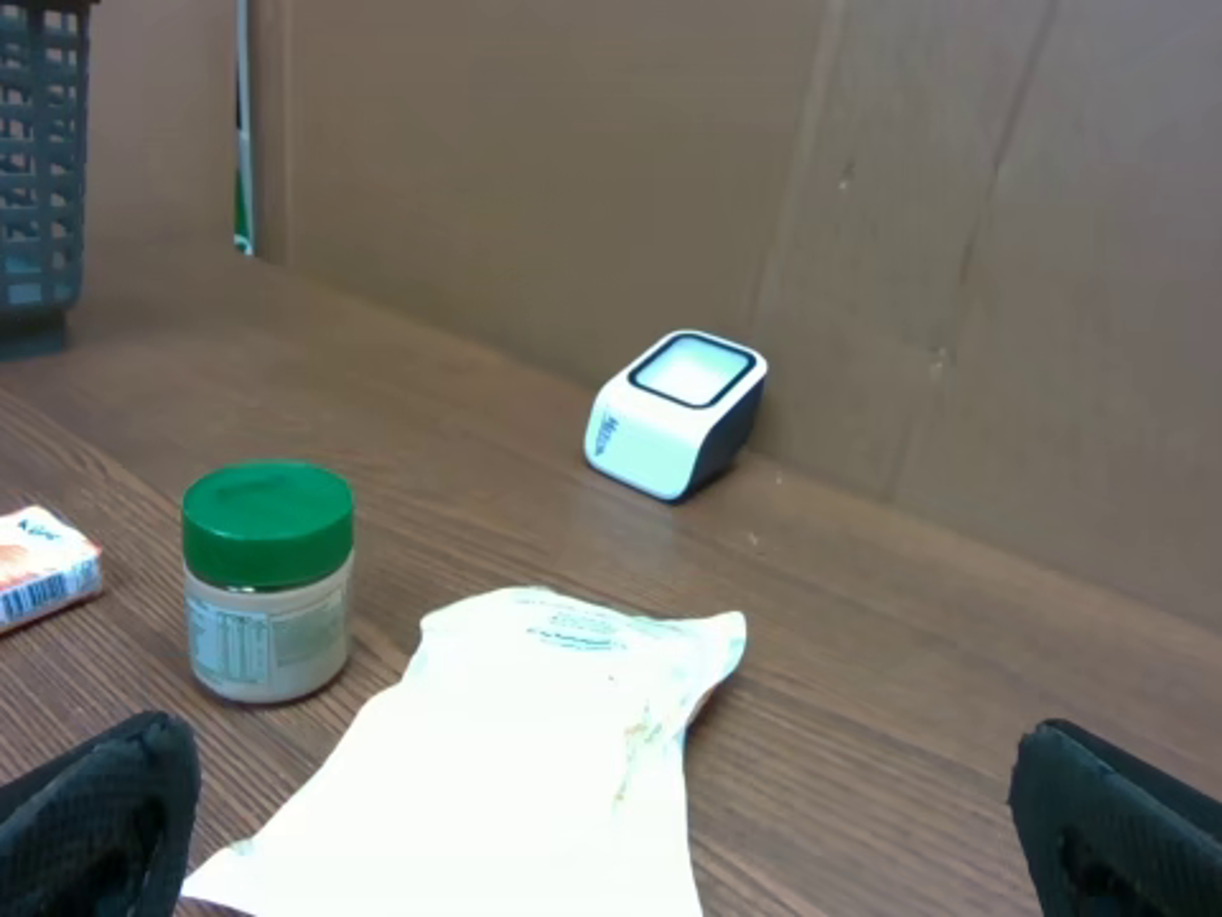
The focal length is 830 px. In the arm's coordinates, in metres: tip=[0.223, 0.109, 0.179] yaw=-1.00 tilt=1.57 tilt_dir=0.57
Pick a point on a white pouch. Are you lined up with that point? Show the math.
White pouch: at (492, 803)
Where the gripper would land if it went straight down: below the picture
Offset right in the picture ≈ -0.018 m
Offset up in the picture ≈ 0.140 m
Picture right, in the arm's axes = (cos(yaw), sin(yaw)) = (cos(-1.00), sin(-1.00)) = (0.540, -0.841)
Picture up, in the arm's axes = (-sin(yaw), cos(yaw)) = (0.841, 0.540)
Move = offset right * picture right + offset up * picture up = -0.018 * (0.540, -0.841) + 0.140 * (0.841, 0.540) = (0.108, 0.091) m
New position = tip + move = (0.223, 0.109) + (0.108, 0.091) = (0.331, 0.200) m
Length of the move = sqrt(0.108^2 + 0.091^2) = 0.141 m
Lined up (within 0.02 m)? 0.141 >= 0.02, so no
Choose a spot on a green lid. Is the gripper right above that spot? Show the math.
Green lid: at (266, 508)
Where the gripper would land if it went straight down: below the picture
Offset right in the picture ≈ -0.127 m
Offset up in the picture ≈ 0.217 m
Picture right, in the arm's axes = (cos(yaw), sin(yaw)) = (cos(-1.00), sin(-1.00)) = (0.540, -0.841)
Picture up, in the arm's axes = (-sin(yaw), cos(yaw)) = (0.841, 0.540)
Move = offset right * picture right + offset up * picture up = -0.127 * (0.540, -0.841) + 0.217 * (0.841, 0.540) = (0.114, 0.224) m
New position = tip + move = (0.223, 0.109) + (0.114, 0.224) = (0.337, 0.333) m
Length of the move = sqrt(0.114^2 + 0.224^2) = 0.251 m
Lined up (within 0.02 m)? 0.251 >= 0.02, so no
